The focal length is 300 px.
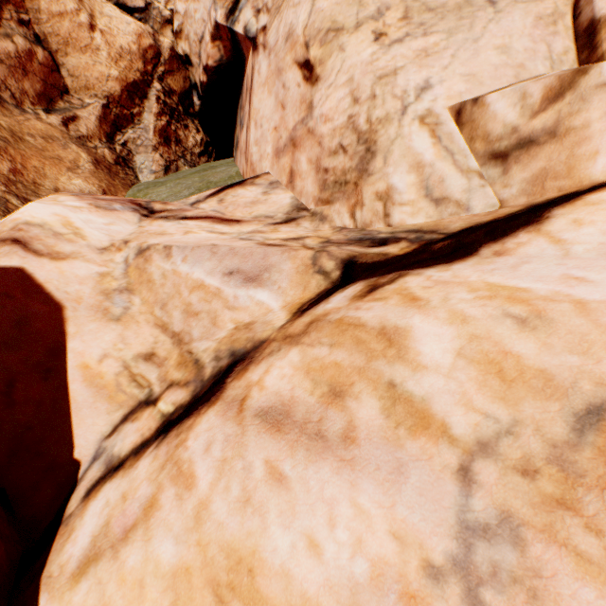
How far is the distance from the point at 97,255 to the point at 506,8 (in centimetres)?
880

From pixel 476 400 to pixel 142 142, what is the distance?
15919 mm

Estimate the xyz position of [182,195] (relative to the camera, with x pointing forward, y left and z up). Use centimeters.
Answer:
(1095, 436, 388)

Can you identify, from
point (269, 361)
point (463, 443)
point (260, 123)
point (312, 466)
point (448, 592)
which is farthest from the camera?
point (260, 123)

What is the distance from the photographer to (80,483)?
3242 millimetres

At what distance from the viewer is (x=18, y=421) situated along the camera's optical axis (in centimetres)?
372

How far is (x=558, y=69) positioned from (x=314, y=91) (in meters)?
4.27

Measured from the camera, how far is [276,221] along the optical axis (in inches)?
265

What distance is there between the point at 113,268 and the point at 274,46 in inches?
284

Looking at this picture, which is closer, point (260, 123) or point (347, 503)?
point (347, 503)

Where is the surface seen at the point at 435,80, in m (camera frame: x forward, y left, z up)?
(5.06, -2.21, 3.72)

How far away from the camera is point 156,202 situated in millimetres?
8328

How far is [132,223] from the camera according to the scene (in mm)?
7070

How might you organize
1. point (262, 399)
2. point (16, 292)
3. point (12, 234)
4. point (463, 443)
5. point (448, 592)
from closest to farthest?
point (448, 592) → point (463, 443) → point (262, 399) → point (16, 292) → point (12, 234)

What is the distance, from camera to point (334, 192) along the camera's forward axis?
5.93m

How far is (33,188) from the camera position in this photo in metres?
8.93

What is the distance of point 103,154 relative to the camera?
1209 centimetres

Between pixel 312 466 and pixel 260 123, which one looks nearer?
pixel 312 466

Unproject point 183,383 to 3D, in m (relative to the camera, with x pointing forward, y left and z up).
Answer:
(3.73, 1.47, -1.00)

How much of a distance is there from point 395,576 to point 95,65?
16.1 metres

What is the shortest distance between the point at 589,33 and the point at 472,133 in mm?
2690

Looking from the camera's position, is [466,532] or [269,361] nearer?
[466,532]

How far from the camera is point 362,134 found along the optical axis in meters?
5.35
